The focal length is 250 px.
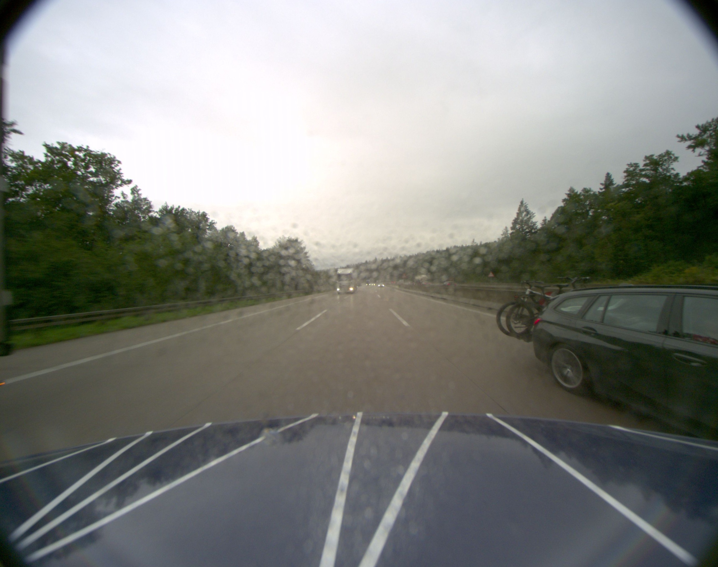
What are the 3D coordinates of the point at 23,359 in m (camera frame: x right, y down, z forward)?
(-3.23, 0.70, 2.42)

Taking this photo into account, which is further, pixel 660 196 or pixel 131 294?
pixel 660 196

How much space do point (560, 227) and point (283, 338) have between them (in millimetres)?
87763

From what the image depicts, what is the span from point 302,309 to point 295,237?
32562 mm

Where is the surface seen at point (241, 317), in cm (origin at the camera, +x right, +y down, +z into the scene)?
(-640, 167, 1353)

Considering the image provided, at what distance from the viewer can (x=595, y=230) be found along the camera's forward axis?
7062 cm

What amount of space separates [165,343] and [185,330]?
2480 mm

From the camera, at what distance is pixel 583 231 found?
6197 centimetres

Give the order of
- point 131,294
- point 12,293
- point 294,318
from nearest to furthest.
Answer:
point 12,293
point 294,318
point 131,294

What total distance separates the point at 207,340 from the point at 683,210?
320 ft

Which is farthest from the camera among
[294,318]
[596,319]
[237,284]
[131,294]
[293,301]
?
[237,284]

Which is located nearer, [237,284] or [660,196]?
[237,284]

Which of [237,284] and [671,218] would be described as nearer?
[237,284]

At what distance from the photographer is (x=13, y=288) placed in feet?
7.87

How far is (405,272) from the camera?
55.9m

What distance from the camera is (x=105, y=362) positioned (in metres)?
5.86

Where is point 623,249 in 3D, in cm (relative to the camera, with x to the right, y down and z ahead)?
(4398, -608, 4219)

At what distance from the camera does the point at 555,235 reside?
79.1 metres

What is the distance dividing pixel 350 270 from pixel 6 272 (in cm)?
3680

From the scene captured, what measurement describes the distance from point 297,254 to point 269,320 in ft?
105

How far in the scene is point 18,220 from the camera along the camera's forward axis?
2475mm

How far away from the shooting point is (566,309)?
4483 millimetres

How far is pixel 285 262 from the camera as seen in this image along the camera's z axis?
44697 mm
